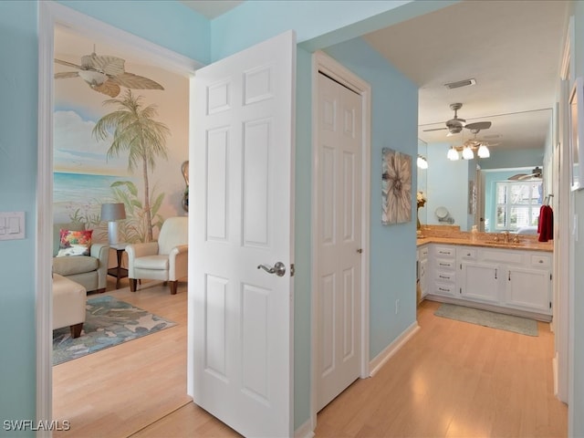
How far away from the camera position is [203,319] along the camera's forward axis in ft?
6.52

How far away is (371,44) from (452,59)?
2.29ft

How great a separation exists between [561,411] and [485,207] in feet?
8.25

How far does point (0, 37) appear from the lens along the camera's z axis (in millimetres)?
1272

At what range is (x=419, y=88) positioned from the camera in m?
3.26

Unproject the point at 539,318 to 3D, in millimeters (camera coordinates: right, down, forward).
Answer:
(2734, 1103, 3641)

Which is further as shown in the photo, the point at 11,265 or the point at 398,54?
the point at 398,54

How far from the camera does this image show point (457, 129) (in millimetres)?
3760

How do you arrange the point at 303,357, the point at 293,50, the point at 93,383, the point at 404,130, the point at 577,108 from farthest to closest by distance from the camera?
1. the point at 404,130
2. the point at 93,383
3. the point at 303,357
4. the point at 293,50
5. the point at 577,108

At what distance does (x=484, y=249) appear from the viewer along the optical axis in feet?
12.8

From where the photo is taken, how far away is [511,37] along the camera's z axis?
2.26 meters

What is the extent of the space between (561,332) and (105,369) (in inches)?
128

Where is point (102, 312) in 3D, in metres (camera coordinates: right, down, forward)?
(-2.20, 1.09, 3.83)

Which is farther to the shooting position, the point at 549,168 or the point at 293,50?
the point at 549,168

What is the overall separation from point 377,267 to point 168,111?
482 cm

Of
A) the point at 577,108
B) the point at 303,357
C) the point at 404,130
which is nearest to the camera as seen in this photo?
the point at 577,108

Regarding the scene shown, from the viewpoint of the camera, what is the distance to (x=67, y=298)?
3.01m

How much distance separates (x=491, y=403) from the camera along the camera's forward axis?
2113 millimetres

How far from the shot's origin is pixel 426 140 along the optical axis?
4570 mm

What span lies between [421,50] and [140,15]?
1.94m

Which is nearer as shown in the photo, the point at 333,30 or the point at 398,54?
the point at 333,30

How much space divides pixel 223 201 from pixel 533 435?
7.06 feet

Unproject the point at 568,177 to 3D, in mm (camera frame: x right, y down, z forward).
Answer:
(1621, -244, 1938)
